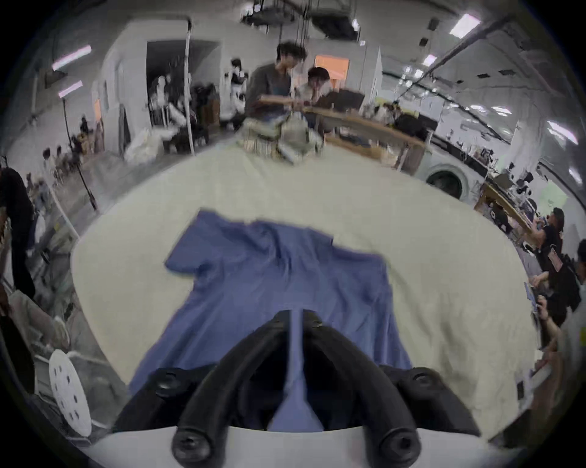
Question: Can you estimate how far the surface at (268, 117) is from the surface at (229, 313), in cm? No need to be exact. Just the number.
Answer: 148

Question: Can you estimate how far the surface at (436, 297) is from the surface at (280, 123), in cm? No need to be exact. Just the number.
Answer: 74

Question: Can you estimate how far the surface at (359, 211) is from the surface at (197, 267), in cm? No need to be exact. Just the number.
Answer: 38

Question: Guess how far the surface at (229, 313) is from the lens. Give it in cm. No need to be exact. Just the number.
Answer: 22

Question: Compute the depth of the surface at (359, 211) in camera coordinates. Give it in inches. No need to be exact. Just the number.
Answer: 17

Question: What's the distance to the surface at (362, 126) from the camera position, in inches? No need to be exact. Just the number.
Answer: 41

